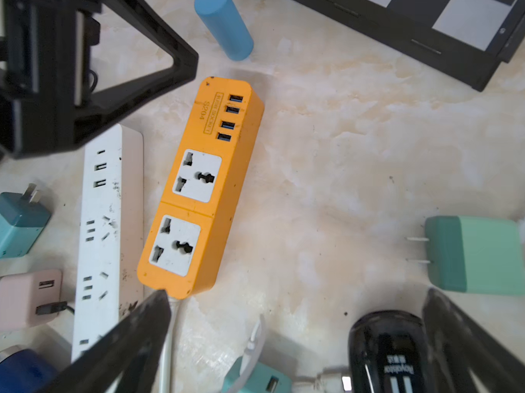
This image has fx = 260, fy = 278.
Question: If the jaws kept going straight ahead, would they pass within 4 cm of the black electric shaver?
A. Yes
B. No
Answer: B

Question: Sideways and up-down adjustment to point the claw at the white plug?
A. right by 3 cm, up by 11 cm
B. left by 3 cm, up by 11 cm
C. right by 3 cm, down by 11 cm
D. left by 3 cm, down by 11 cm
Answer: C

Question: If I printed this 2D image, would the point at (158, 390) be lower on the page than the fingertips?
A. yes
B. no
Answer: A

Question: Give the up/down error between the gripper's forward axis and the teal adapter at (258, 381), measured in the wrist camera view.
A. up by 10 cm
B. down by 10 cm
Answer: B

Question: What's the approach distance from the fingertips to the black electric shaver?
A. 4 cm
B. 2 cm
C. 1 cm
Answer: B

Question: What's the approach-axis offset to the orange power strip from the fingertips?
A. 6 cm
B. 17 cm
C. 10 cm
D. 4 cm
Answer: C

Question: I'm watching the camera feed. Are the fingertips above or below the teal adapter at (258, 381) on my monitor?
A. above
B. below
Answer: A

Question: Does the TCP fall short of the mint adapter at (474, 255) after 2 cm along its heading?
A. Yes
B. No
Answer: A

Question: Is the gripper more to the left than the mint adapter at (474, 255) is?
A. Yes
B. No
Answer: A

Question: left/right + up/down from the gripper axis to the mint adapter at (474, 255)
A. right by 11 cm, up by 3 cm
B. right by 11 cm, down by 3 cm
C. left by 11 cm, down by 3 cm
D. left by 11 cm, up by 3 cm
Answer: B

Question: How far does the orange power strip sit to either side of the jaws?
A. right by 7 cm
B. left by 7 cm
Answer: B

